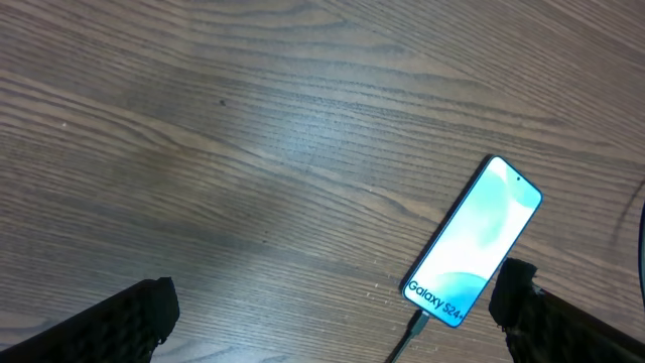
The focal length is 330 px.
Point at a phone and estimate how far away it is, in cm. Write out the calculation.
Position in the image: (491, 213)
Opposite edges: (426, 310), (518, 171)
Apparent span = √((518 − 426)² + (310 − 171)²) = 167 px
Physical span ≈ 15.5 cm
Distance = focal length × physical span / apparent span = 330 × 15.5 / 167 = 30.6 cm
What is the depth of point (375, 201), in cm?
28.4
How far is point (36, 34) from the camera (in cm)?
21.3
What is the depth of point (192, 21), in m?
0.234
